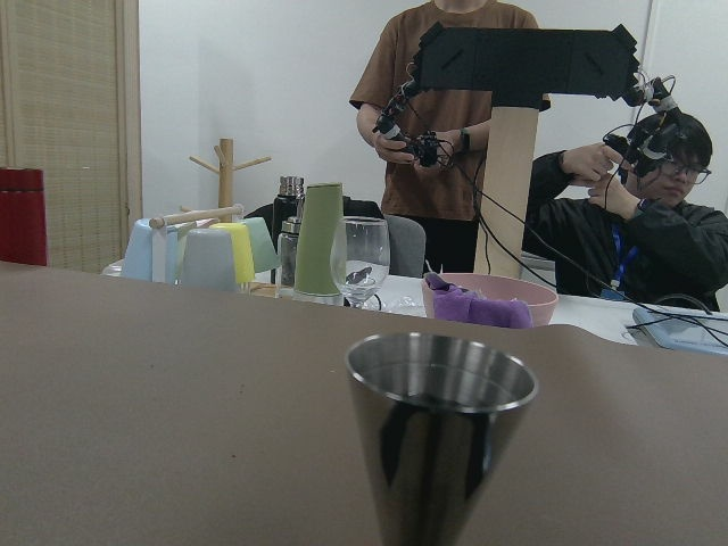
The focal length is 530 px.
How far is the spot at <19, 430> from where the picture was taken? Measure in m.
about 0.301 m
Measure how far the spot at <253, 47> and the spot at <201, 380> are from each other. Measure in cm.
about 241.8 cm
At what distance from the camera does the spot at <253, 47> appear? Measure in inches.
about 97.3 in
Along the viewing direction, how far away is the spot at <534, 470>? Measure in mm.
about 296 mm
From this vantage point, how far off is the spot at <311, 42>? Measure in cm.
about 242.2 cm
